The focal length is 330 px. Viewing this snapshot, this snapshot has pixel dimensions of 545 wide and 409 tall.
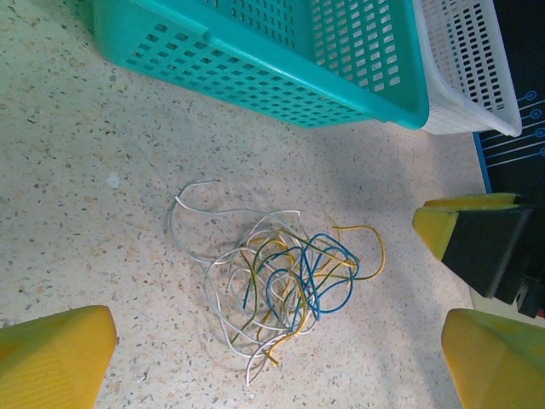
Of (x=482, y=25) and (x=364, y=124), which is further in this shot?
(x=482, y=25)

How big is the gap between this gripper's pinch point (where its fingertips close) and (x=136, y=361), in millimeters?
141

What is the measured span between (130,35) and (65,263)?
0.129 metres

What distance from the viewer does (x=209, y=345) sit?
0.223 metres

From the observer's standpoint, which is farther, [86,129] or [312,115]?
[312,115]

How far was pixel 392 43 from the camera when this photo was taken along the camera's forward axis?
0.934 feet

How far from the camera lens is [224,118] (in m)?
0.270

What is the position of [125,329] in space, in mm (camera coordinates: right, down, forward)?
(-86, 73, 193)

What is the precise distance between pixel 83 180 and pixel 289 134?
183 mm

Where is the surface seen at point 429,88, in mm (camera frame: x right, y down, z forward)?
(147, -108, 307)

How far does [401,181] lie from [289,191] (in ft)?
0.652

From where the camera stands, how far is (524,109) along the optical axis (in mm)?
621

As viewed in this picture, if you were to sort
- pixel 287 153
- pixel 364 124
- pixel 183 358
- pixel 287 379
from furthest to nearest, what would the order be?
pixel 364 124 → pixel 287 153 → pixel 287 379 → pixel 183 358

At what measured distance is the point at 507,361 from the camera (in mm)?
69

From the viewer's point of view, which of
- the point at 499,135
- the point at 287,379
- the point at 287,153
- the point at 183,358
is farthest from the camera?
the point at 499,135

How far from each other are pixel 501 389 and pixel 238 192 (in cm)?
21.3

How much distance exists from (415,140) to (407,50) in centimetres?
22.2

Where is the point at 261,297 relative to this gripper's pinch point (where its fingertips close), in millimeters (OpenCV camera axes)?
(-10, 38, 164)

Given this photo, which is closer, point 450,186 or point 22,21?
point 22,21

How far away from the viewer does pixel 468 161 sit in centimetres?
59.0

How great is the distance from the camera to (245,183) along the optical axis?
0.269 meters

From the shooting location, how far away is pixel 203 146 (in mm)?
252

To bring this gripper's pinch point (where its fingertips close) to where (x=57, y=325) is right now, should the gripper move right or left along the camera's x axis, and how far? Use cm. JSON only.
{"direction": "left", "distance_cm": 5.2}

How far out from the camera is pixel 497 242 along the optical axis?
0.642 ft

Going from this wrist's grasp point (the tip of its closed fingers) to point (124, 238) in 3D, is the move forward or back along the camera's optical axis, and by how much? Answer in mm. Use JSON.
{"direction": "forward", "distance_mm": 110}

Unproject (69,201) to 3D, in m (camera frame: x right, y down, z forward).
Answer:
(-0.116, -0.001, 0.188)

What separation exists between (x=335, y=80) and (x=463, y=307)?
41.8 cm
